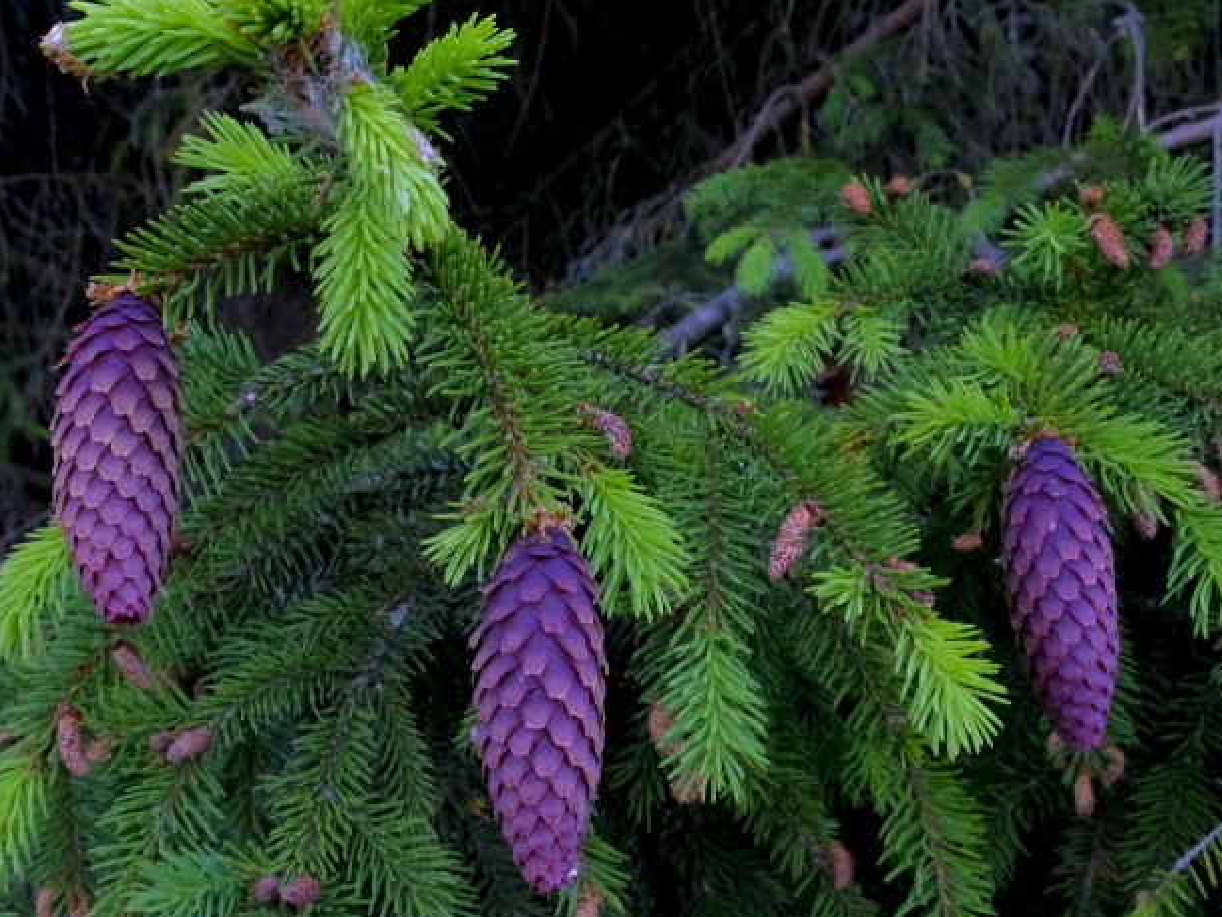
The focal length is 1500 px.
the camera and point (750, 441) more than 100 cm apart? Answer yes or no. No
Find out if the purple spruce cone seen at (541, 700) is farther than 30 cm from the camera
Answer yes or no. Yes
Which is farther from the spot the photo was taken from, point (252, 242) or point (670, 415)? point (670, 415)
